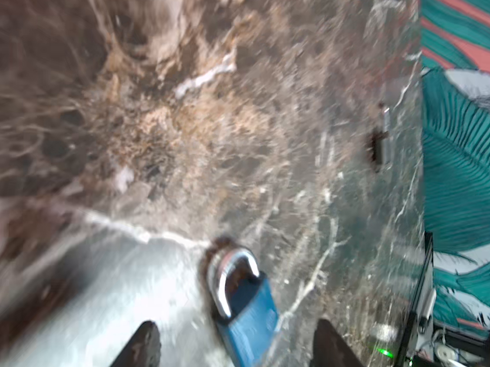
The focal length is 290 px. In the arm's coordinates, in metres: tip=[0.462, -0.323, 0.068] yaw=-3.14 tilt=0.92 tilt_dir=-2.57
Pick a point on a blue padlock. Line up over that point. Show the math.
Blue padlock: pixel (246, 319)
Where the gripper would land: (153, 295)
Error right in the image ≈ 0.047 m
Error up in the image ≈ -0.024 m
Image right, in the arm's axes = (cos(yaw), sin(yaw)) = (cos(-3.14), sin(-3.14)) = (-1.000, -0.002)
Image up, in the arm's axes = (-sin(yaw), cos(yaw)) = (0.002, -1.000)
Move = error right × image right + error up × image up = 0.047 × (-1.000, -0.002) + (-0.024) × (0.002, -1.000) = (-0.047, 0.024) m
Goal = tip + move = (0.462, -0.323) + (-0.047, 0.024) = (0.415, -0.299) m
Distance to move = √((-0.047)² + 0.024²) = 0.053 m
Lined up to begin with (within 0.02 m)? 0.053 ≥ 0.02, so no
